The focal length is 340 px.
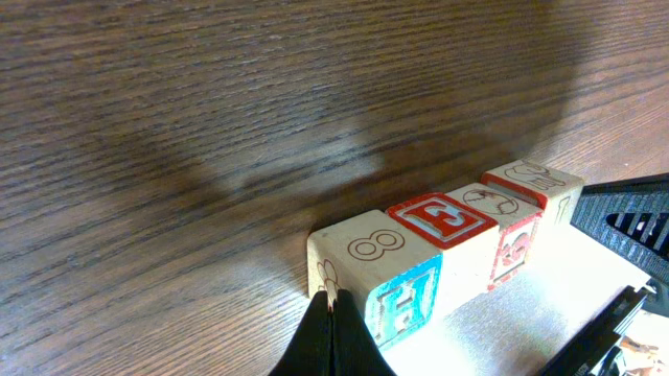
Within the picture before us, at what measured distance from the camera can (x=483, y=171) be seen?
15.8 centimetres

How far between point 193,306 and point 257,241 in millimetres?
26

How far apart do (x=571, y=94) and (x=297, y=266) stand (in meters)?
0.171

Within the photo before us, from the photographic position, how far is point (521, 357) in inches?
12.14

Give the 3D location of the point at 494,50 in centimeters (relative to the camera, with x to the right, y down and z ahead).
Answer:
(6.3, -5.5, 13.3)

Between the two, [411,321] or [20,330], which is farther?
[411,321]

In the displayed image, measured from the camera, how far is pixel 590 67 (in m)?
0.181

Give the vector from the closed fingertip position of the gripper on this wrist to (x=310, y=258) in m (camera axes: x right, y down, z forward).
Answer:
(-0.007, -0.010, 0.019)

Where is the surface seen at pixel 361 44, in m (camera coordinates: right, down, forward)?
(0.007, -0.042, 0.099)

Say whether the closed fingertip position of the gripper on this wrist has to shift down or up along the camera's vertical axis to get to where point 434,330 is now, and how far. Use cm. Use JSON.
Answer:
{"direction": "down", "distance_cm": 4.5}

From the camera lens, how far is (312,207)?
0.360 ft

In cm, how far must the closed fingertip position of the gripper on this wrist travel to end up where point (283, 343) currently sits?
4.3

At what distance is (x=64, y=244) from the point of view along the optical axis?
7.5 cm

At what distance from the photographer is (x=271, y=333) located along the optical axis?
12.0cm

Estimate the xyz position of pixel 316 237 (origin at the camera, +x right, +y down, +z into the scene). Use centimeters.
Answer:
(-0.6, 1.6, 11.0)

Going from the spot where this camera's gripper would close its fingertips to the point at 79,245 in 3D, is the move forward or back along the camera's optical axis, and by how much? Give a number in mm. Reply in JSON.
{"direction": "back", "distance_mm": 18}

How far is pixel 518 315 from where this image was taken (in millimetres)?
261

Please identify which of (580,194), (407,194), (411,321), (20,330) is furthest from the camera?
(580,194)

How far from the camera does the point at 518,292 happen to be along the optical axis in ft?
0.791

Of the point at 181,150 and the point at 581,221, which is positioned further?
the point at 581,221

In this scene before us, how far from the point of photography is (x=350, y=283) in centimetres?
9.6

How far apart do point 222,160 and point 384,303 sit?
5.9 centimetres

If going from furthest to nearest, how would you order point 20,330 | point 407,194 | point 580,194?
point 580,194 → point 407,194 → point 20,330

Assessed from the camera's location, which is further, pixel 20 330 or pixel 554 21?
pixel 554 21

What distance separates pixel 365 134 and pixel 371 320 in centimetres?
5.7

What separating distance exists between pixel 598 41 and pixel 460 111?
109 mm

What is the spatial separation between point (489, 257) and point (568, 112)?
4.60 inches
